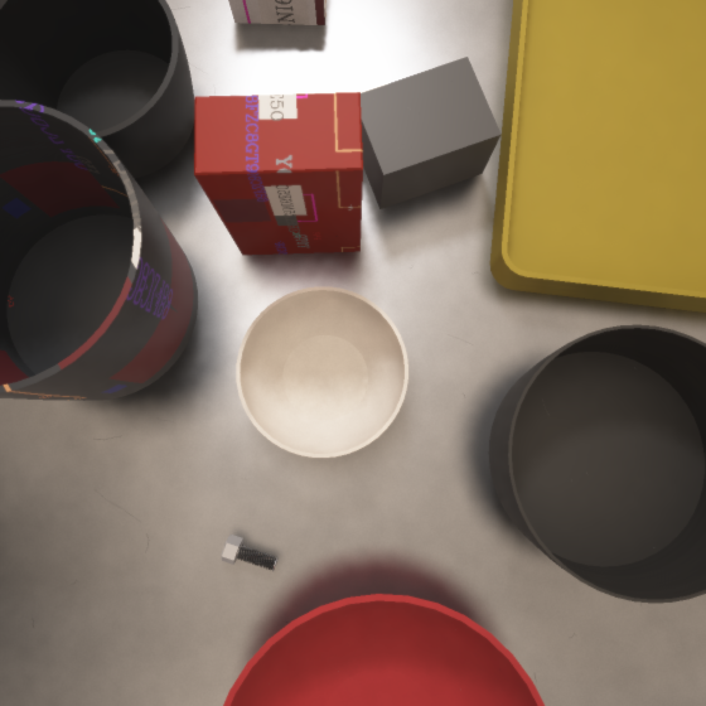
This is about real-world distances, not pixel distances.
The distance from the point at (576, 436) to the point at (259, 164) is 22 centimetres.
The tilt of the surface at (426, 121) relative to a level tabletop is 0°.
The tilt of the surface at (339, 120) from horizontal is 0°.
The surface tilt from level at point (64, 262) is 0°.
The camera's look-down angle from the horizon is 81°.
